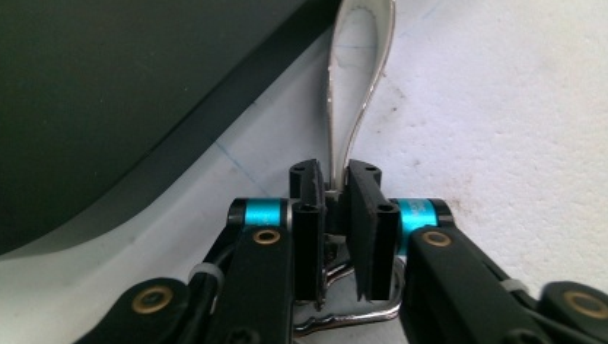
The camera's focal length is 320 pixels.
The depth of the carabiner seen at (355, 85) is 4.6 in.
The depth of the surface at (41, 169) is 4.4 in.
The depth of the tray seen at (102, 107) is 4.5 in.
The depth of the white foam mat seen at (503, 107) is 4.6 in.
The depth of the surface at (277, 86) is 4.6 in.
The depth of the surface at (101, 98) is 4.5 in.
